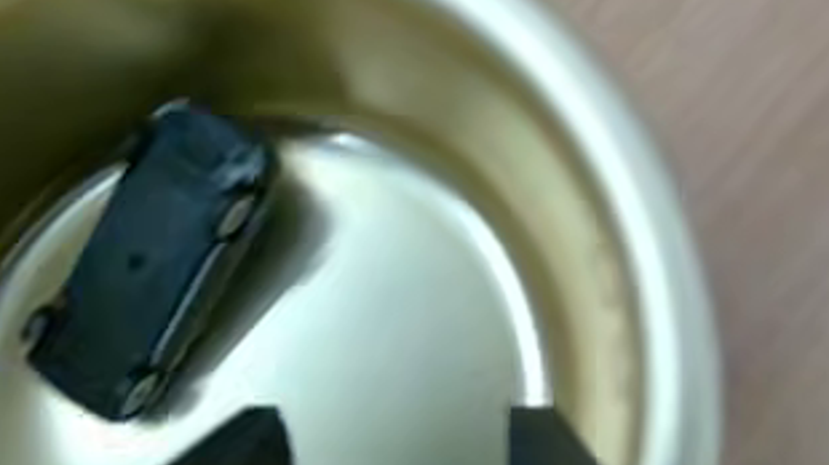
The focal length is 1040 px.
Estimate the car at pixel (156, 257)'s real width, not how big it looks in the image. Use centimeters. About 2.8 centimeters
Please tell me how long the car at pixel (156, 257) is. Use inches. About 2.4 inches
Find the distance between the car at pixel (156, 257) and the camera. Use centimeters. About 19.9 centimeters
